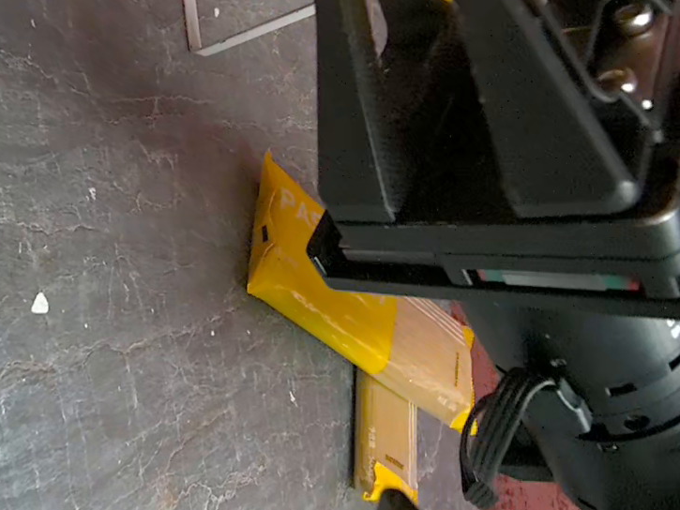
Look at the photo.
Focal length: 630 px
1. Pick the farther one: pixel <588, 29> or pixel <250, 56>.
The farther one is pixel <250, 56>.
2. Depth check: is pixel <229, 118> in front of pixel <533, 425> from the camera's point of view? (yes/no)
No
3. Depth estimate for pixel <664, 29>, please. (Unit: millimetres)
Close to 147 mm.
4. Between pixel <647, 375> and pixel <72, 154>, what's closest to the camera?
I'd say pixel <647, 375>.
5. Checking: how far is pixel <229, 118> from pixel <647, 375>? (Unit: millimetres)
294 mm
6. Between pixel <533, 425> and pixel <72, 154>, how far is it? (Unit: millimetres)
I get 208 mm.
